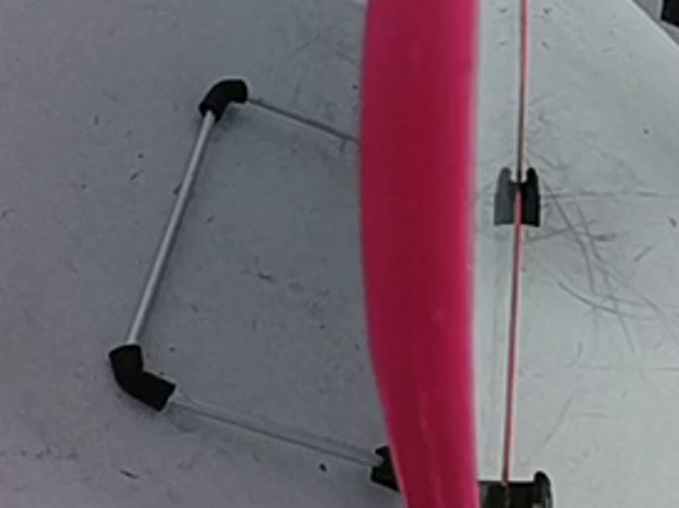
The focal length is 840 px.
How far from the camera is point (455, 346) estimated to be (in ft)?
0.199

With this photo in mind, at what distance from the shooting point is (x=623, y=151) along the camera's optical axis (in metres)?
0.519

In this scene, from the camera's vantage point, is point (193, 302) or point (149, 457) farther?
point (193, 302)

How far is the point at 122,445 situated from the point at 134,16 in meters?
0.204

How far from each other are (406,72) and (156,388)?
255 mm

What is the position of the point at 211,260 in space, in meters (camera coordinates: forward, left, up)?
(0.330, 0.051, -0.003)

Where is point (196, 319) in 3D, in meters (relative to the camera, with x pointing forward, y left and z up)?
(0.314, 0.054, -0.025)

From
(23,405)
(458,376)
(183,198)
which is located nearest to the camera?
(458,376)

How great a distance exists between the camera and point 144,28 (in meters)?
0.378

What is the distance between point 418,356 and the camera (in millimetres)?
61

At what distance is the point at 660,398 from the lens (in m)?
0.409

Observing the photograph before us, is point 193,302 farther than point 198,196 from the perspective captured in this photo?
No

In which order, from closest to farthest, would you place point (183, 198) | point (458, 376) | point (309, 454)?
1. point (458, 376)
2. point (309, 454)
3. point (183, 198)

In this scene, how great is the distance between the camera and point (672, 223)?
50.2 cm

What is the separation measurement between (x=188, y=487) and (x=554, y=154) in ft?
0.986

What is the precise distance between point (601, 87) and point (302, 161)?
266 mm

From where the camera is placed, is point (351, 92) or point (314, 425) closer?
point (314, 425)

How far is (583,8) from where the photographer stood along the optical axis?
1.975ft

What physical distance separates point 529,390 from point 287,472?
12.9 cm

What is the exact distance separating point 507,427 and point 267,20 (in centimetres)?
23.3

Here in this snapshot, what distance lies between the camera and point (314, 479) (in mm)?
301

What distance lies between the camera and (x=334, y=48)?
0.434 meters

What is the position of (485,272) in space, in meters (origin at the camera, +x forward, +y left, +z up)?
(0.399, -0.069, -0.009)
